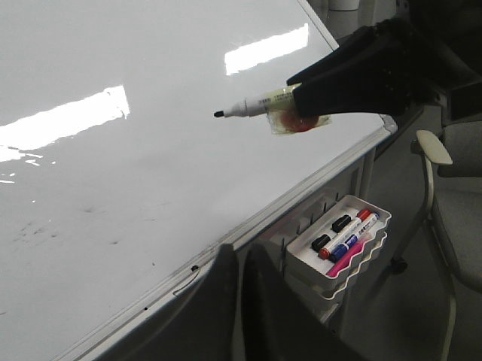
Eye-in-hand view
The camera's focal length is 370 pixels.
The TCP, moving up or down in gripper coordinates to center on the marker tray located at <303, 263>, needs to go 25.2 centimetres down.
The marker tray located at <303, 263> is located 45.0 centimetres from the end effector's fingertips.
